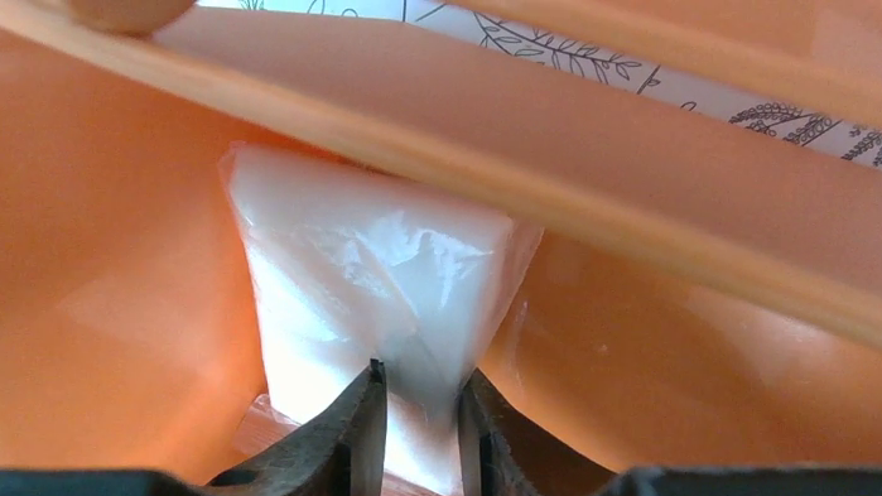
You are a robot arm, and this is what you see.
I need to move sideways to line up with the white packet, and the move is 0.7 cm left.
